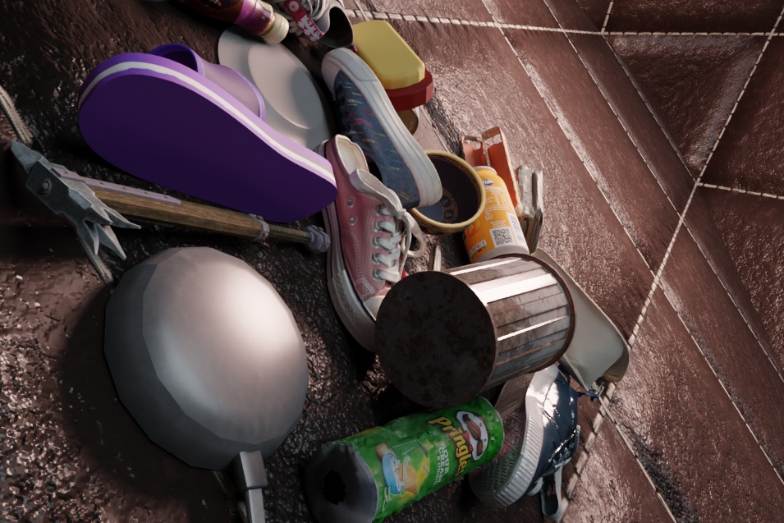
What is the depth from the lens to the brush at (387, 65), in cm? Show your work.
Edges: (364, 21), (422, 105)
Actual span parallel to the image plane ≈ 13.2 cm
Span in the image = √((422 − 364)² + (105 − 21)²) = 102 px
Focal length ≈ 750 px
Distance = focal length × actual span ÷ span in the image = 750 × 13.2 ÷ 102 = 97.1 cm
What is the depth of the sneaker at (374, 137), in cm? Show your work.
Edges: (328, 51), (427, 205)
Actual span parallel to the image plane ≈ 21.7 cm
Span in the image = √((427 − 328)² + (205 − 51)²) = 183 px
Distance = focal length × actual span ÷ span in the image = 750 × 21.7 ÷ 183 = 88.9 cm
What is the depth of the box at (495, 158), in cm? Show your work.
Edges: (491, 127), (519, 216)
Actual span parallel to the image plane ≈ 14.2 cm
Span in the image = √((519 − 491)² + (216 − 127)²) = 93 px
Distance = focal length × actual span ÷ span in the image = 750 × 14.2 ÷ 93 = 114.5 cm
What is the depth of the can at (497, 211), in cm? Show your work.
Edges: (475, 166), (500, 255)
Actual span parallel to the image plane ≈ 12.7 cm
Span in the image = √((500 − 475)² + (255 − 166)²) = 92 px
Distance = focal length × actual span ÷ span in the image = 750 × 12.7 ÷ 92 = 103.5 cm
